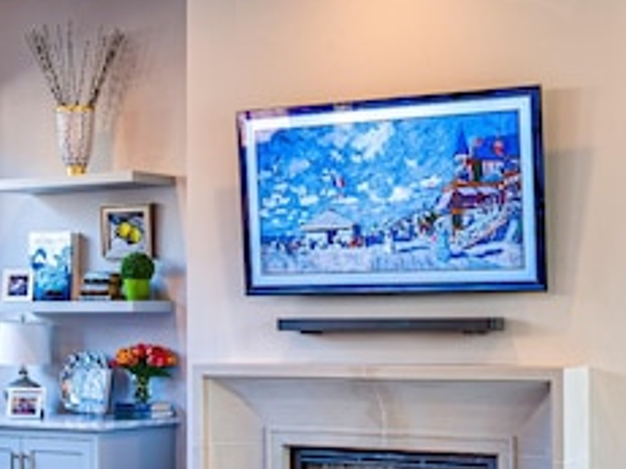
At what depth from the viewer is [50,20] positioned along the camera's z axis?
6852 mm

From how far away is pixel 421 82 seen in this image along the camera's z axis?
205 inches

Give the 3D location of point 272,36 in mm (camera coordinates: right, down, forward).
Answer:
(-161, -790, 5560)

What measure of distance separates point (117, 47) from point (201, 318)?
1.59m

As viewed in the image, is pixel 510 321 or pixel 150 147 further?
pixel 150 147

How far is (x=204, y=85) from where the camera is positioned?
5.73 meters

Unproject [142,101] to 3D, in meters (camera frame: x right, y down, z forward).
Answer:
(-0.80, -0.62, 6.54)

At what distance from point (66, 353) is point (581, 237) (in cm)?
289

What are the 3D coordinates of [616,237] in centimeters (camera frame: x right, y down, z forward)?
(107, 1, 478)

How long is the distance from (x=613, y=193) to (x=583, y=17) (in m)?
0.64

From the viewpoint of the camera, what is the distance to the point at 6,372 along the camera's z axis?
6.88m

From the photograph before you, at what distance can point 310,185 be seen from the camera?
5.31 meters

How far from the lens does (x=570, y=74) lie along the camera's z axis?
4900 millimetres

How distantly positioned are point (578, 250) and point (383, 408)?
974mm

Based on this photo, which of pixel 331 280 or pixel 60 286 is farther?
pixel 60 286

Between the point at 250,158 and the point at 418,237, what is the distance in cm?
80

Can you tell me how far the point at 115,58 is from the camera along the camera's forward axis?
6621 millimetres

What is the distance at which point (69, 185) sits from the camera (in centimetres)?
645

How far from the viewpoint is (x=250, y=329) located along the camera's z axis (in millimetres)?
5571

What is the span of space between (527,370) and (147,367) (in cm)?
211

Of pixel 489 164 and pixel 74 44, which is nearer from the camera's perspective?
pixel 489 164
